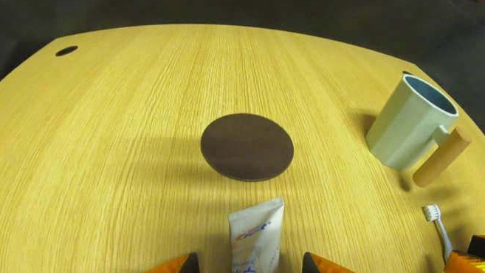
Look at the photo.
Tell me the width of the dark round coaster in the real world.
The dark round coaster measures 8.6 centimeters across.
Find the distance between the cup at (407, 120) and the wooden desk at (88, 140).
The distance from the cup to the wooden desk is 30.8 centimeters.
